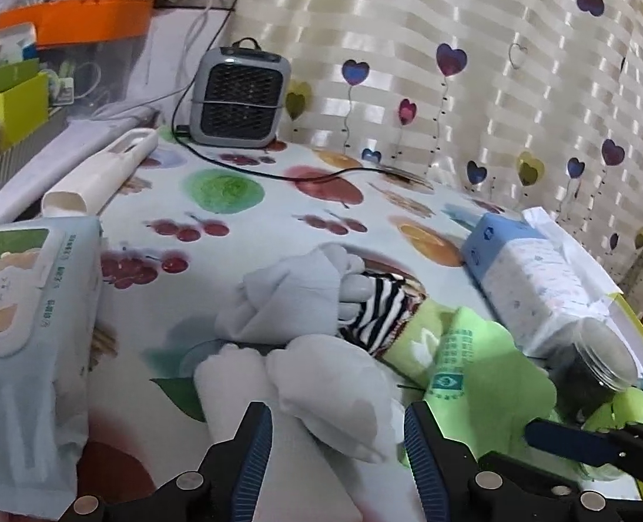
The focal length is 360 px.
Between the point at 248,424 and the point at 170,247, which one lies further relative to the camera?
the point at 170,247

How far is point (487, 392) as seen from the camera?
0.18 meters

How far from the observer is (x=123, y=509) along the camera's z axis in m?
0.06

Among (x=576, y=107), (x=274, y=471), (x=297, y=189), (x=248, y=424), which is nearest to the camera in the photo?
(x=248, y=424)

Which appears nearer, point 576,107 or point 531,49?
point 531,49

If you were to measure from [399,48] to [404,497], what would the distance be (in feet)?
2.08

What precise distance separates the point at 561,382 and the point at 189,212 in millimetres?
340

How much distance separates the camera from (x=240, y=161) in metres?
0.43

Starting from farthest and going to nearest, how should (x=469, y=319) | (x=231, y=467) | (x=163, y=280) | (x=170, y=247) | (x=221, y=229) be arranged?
(x=221, y=229) → (x=170, y=247) → (x=163, y=280) → (x=469, y=319) → (x=231, y=467)

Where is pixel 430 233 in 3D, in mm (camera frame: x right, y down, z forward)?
(122, -34, 395)

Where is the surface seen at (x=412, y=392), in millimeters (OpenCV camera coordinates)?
(56, 80, 206)

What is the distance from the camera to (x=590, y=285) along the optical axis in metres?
0.24

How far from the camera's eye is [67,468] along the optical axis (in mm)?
95

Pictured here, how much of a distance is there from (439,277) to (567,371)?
0.14 metres

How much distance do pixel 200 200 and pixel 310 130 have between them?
0.35 metres

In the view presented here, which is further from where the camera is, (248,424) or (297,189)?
(297,189)

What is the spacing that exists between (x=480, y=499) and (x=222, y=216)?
0.29 meters

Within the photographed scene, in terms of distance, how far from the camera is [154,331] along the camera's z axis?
0.642 feet

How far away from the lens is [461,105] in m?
0.62

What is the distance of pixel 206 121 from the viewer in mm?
421

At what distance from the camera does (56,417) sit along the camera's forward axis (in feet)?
0.31

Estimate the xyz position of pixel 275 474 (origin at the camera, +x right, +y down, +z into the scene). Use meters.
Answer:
(-0.020, 0.087, 0.130)

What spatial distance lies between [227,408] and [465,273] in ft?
0.90
